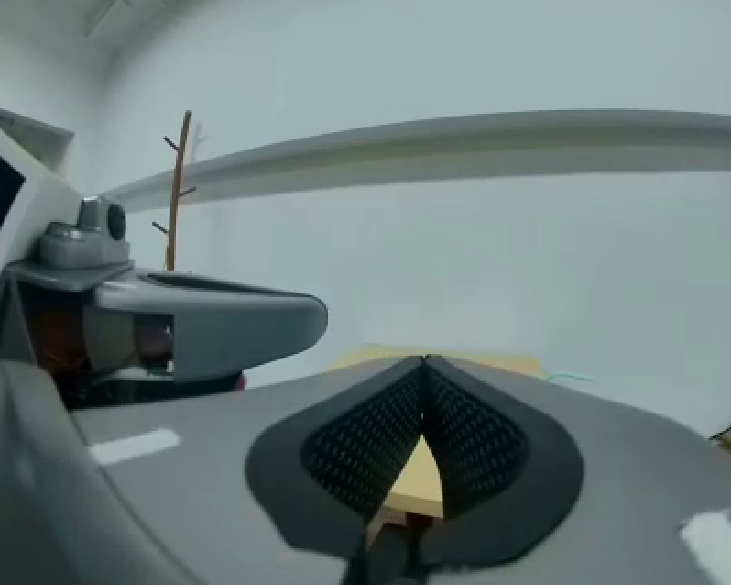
**Estimate the distance between the camera and the spot at (484,318).**
85.3cm.

**So which is further, the spot at (248,52) or the spot at (623,257)?**
The spot at (248,52).

**Distance from camera: which is greater, the spot at (416,105) or the spot at (290,46)?**
The spot at (290,46).

